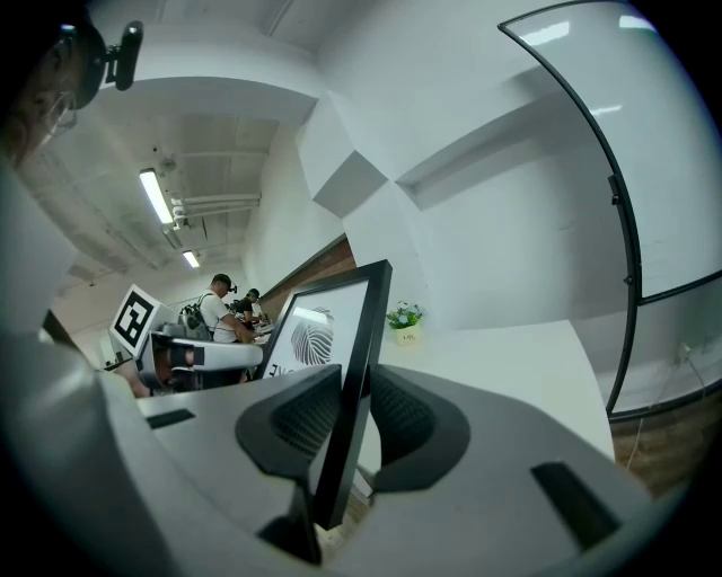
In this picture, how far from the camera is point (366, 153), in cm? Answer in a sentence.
The estimated depth of point (366, 153) from the camera is 64.6 centimeters.
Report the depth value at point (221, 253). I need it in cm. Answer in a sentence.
The range from the camera to point (221, 253) is 388.5 centimeters.
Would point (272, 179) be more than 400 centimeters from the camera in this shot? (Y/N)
N.
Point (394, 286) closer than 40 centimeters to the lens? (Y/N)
N.
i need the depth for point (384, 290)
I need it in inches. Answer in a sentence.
The camera sees point (384, 290) at a depth of 5.5 inches.
